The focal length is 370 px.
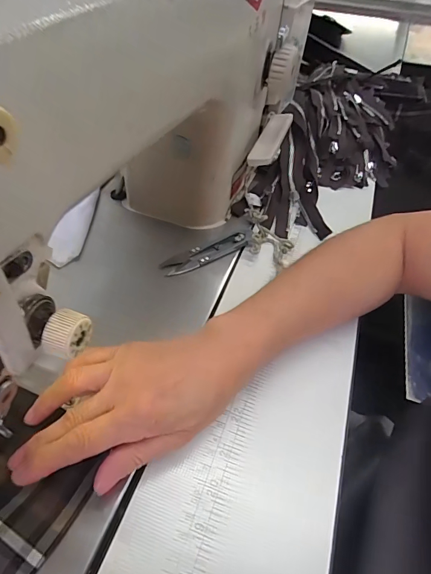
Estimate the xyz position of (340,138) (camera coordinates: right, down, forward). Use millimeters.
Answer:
(158, -189, 488)

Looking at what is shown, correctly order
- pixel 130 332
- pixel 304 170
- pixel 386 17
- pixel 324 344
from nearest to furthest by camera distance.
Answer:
pixel 324 344
pixel 130 332
pixel 304 170
pixel 386 17

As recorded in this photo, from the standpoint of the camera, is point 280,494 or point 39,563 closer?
point 39,563

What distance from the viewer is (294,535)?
8.69 inches

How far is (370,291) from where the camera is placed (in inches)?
12.40

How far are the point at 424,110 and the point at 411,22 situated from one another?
0.309 m

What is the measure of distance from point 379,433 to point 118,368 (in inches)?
13.18

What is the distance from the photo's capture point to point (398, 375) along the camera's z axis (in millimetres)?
572

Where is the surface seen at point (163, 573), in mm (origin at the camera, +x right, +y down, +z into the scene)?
(-29, 157, 203)

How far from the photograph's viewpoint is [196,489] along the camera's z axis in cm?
23.2

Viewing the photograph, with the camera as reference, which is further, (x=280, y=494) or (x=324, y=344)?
(x=324, y=344)

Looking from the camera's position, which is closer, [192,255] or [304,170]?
[192,255]

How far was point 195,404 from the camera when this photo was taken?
0.228m

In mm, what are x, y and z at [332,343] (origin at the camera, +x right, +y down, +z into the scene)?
(96, 47, 313)

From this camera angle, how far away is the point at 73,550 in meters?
0.204

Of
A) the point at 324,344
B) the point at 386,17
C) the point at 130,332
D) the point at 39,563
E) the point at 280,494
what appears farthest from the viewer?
the point at 386,17

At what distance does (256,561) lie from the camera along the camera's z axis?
0.211 metres

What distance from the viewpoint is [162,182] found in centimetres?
37.4

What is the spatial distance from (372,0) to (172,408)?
99.8cm

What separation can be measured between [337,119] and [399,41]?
570 millimetres

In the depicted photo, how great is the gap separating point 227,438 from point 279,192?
11.34 inches

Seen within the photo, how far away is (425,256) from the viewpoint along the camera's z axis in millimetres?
299

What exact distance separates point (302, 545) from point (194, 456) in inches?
3.12
